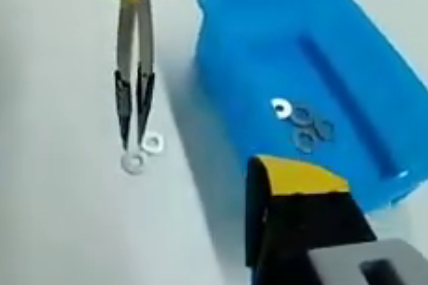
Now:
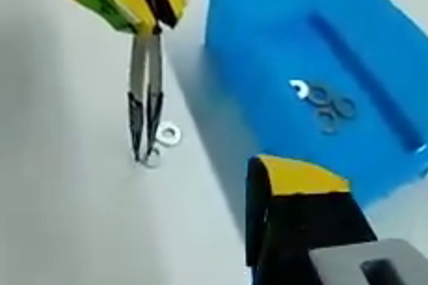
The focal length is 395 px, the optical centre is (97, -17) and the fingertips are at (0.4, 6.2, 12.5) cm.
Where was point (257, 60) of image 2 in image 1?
[244, 78]
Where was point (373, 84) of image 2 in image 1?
[354, 109]
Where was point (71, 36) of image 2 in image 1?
[62, 38]
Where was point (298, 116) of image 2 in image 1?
[279, 135]
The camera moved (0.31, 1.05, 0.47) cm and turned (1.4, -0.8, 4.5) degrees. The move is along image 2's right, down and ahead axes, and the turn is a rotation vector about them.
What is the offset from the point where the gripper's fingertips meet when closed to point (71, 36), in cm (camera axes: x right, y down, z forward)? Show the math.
Match in image 1: (62, 38)
Lens distortion: small
With the camera's turn undone = (62, 38) rotated by (-1.4, 0.8, -4.5) degrees = (72, 50)
Parallax in y = 50 − 36 = 14 px
Pixels from centre = 50 − (-17) = 67 px
Depth = (focal length × move down − pixels from centre × move ahead) / parallax = (395 × 1.05 − 67 × 0.47) / 14 = (414.75 − 31.49) / 14 = 383.26 / 14 = 27.4 cm
Right of the camera = (x − centre x) × depth / focal length = (71 − 97) × 27.4 / 395 = -1.8 cm
Down from the camera = (y − centre y) × depth / focal length = (36 − (-17)) × 27.4 / 395 = 3.7 cm
Offset = (right, down, depth) − fingertips = (-1.8, 3.7, 27.4) − (0.4, 6.2, 12.5) = (-2.2, -2.5, 14.9) cm
Between the fingers? no
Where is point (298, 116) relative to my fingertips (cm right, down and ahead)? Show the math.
Match in image 1: (279, 135)
Lens distortion: too large to triangulate
Depth by eye ≈ 15.2 cm
Right of the camera ≈ 9.0 cm
Down from the camera ≈ 5.9 cm
Offset = (right, down, depth) − fingertips = (9.0, 5.9, 15.2) − (0.4, 6.2, 12.5) = (8.6, -0.3, 2.7) cm
Between the fingers? no
